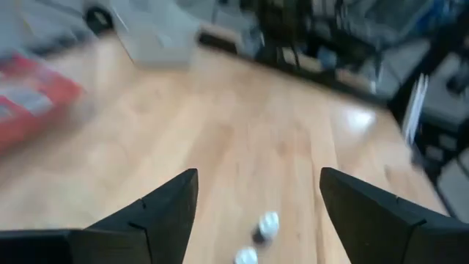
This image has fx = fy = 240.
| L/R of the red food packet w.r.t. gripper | left |
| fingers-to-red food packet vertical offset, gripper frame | up 4 mm |
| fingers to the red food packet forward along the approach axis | 198 mm |
